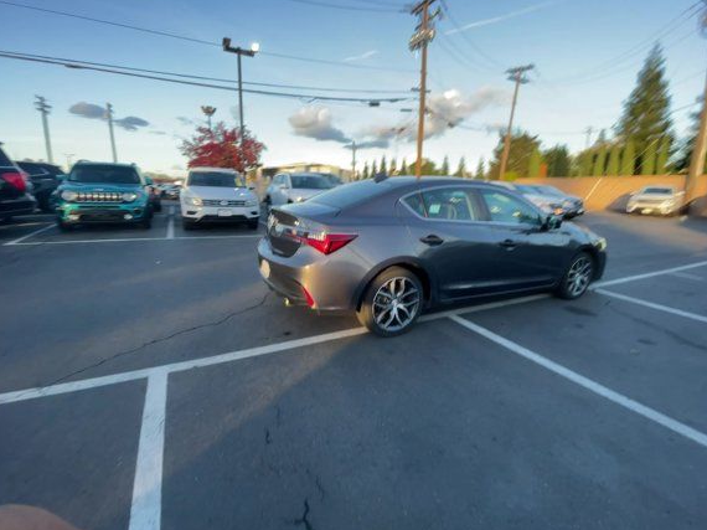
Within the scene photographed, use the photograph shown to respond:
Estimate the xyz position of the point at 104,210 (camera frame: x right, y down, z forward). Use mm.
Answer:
(-5972, -1320, 8750)

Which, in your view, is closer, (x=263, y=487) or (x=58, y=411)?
(x=263, y=487)

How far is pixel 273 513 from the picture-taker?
1869 millimetres

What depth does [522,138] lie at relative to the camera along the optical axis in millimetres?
60679

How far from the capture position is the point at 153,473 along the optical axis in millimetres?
2077

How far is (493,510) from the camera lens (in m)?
1.93

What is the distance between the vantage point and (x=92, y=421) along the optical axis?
8.14 ft

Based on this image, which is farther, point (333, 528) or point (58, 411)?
point (58, 411)

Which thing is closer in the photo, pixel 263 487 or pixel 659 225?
pixel 263 487

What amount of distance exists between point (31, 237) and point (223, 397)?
28.9 feet

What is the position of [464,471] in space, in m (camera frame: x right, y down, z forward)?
(0.65, 1.20, 2.17)

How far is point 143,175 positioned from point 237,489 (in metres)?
10.6

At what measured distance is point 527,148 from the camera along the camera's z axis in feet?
196

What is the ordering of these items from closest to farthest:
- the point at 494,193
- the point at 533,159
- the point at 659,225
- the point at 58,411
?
the point at 58,411, the point at 494,193, the point at 659,225, the point at 533,159

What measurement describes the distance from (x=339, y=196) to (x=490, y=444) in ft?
9.16

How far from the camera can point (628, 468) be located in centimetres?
224

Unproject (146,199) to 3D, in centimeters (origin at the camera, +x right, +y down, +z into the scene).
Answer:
(-535, -171, 944)

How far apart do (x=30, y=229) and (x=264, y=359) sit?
10270mm

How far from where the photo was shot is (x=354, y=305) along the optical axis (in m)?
3.60

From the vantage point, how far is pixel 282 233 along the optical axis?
12.5 feet

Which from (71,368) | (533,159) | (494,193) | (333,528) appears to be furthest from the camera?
(533,159)

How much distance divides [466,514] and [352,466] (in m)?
0.65

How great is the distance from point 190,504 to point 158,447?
534 mm
